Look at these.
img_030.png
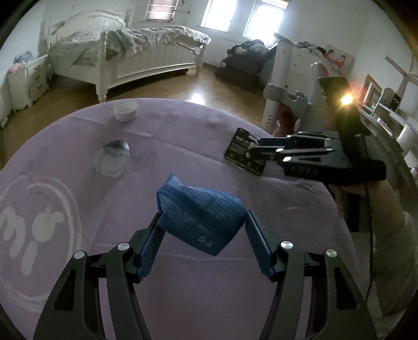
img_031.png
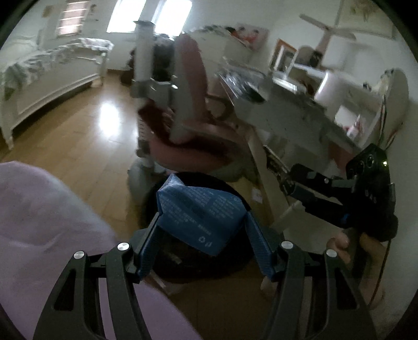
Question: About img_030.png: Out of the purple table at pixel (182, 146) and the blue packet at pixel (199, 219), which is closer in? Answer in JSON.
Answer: {"estimate": "blue packet"}

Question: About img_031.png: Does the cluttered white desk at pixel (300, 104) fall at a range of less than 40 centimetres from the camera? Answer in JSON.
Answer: {"estimate": true}

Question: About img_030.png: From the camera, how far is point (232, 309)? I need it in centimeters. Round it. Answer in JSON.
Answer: {"estimate_cm": 10}

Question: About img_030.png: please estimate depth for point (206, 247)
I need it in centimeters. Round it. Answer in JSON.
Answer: {"estimate_cm": 10}

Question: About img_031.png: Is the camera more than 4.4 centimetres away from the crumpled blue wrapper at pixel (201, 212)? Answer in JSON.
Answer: {"estimate": true}

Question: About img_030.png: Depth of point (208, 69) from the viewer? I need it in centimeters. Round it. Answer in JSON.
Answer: {"estimate_cm": 274}

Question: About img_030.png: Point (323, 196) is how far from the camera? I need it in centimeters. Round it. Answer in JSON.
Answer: {"estimate_cm": 21}

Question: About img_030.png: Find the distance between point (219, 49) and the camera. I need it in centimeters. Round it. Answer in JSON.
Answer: {"estimate_cm": 261}

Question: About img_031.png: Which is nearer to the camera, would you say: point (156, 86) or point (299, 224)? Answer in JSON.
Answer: {"estimate": "point (156, 86)"}

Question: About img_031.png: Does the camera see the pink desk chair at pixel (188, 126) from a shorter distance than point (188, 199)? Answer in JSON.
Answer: {"estimate": false}

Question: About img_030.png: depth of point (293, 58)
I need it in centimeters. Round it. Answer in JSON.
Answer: {"estimate_cm": 160}

